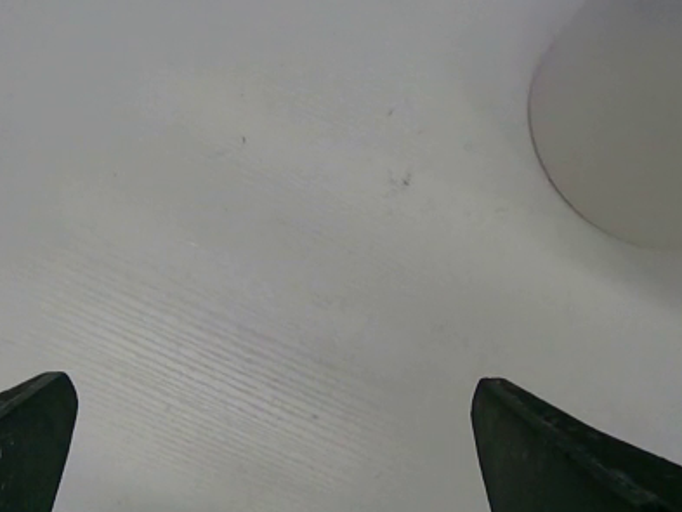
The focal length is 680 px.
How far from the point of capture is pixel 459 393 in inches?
14.24

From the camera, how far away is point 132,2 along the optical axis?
38.7 centimetres

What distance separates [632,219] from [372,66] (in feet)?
0.557

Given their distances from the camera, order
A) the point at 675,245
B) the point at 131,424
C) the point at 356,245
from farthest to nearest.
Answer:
the point at 675,245
the point at 356,245
the point at 131,424

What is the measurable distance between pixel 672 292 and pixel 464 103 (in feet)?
0.544

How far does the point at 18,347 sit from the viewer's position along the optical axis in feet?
1.047

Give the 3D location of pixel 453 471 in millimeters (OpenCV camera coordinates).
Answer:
(59, 112, 349)

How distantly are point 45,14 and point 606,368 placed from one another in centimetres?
36.9

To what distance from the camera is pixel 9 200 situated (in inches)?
13.36

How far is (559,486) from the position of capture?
10.0 centimetres

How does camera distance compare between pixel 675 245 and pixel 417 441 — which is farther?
pixel 675 245

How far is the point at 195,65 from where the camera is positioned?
384 mm

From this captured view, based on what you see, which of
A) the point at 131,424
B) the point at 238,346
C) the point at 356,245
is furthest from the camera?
the point at 356,245

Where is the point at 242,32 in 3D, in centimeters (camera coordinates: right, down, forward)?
(-5.7, -12.8, 39.6)

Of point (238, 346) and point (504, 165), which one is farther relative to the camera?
point (504, 165)

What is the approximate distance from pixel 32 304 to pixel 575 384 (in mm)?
291

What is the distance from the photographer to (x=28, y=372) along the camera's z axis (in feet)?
1.040

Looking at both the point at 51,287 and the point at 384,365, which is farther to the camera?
the point at 384,365

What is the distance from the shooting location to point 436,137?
0.403 m

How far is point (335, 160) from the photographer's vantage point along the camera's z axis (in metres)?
0.385

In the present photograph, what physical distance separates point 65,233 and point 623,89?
279mm

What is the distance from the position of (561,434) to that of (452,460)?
25.9 cm

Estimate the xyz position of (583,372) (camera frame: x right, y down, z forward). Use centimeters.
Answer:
(13.5, 6.5, 38.1)
